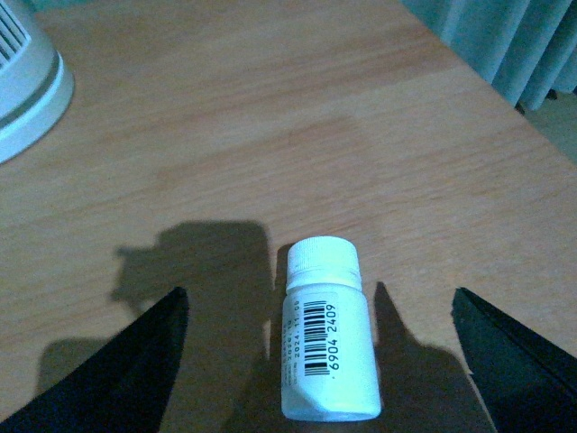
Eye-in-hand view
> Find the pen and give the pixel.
Not visible.
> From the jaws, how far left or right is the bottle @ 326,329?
Right: 0.004 m.
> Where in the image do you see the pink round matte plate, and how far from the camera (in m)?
No pink round matte plate visible.
